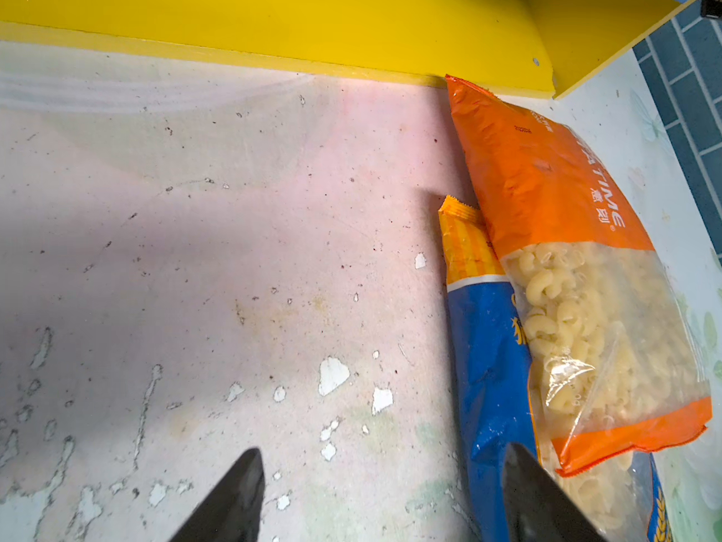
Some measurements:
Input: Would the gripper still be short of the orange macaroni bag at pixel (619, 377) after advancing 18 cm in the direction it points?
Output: No
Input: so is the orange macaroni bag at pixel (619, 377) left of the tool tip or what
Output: No
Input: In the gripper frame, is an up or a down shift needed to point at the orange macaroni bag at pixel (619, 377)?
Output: Down
